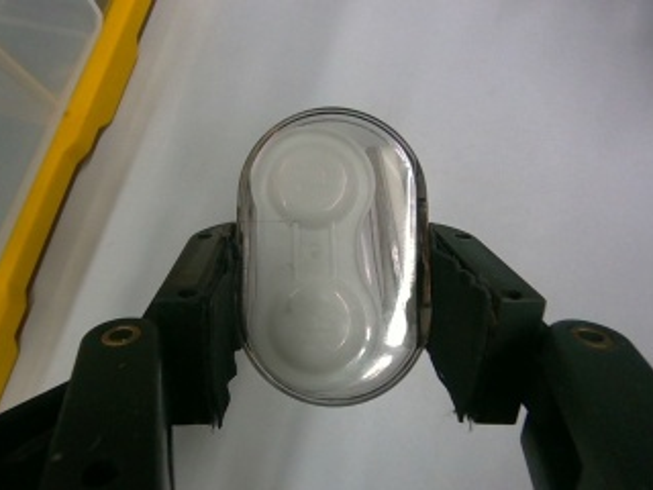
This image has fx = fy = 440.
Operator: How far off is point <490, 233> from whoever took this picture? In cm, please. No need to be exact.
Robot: Its depth is about 24 cm.
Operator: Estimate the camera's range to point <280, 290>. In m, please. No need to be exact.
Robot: Close to 0.08 m.
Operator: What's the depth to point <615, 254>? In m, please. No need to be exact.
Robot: It's 0.23 m away.
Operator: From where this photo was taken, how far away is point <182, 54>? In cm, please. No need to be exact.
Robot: Close to 27 cm.
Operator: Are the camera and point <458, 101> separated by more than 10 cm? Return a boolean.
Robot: true
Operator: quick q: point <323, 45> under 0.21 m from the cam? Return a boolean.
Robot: false
